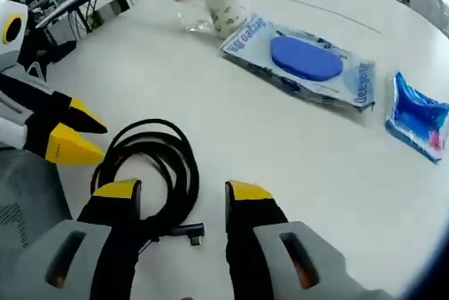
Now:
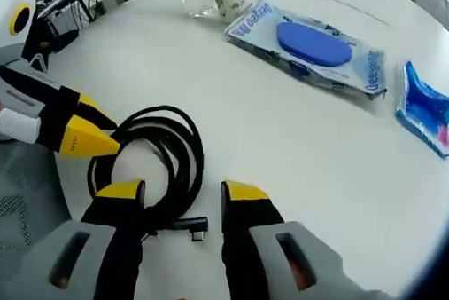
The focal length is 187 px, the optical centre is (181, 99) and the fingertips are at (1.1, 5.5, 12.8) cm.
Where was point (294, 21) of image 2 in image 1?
[287, 35]
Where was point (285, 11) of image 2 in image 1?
[279, 26]
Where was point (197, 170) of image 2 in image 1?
[194, 182]
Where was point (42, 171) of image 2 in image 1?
[45, 180]
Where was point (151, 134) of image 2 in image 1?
[150, 149]
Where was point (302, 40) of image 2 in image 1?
[294, 55]
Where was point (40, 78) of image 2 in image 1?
[34, 84]
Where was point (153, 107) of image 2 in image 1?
[146, 120]
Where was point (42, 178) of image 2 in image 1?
[45, 187]
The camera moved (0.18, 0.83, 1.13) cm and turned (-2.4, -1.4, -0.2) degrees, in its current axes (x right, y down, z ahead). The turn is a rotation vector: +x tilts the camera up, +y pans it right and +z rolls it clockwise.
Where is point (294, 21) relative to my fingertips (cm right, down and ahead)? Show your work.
Match in image 1: (287, 35)
Lens distortion: too large to triangulate
Depth: about 22.2 cm
Right of the camera: about 16.7 cm
Down from the camera: about -11.4 cm
From the fingertips = (right, down, depth) - fingertips = (16.7, -11.4, 22.2) - (1.1, 5.5, 12.8) = (15.6, -16.9, 9.4) cm
Would closing now pinch that exact spot? no
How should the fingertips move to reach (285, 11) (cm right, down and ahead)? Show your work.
Match in image 1: (279, 26)
Lens distortion: too large to triangulate
Depth: about 23.5 cm
Right of the camera: about 16.3 cm
Down from the camera: about -13.6 cm
From the fingertips = (right, down, depth) - fingertips = (16.3, -13.6, 23.5) - (1.1, 5.5, 12.8) = (15.2, -19.1, 10.7) cm
Would closing now pinch that exact spot? no
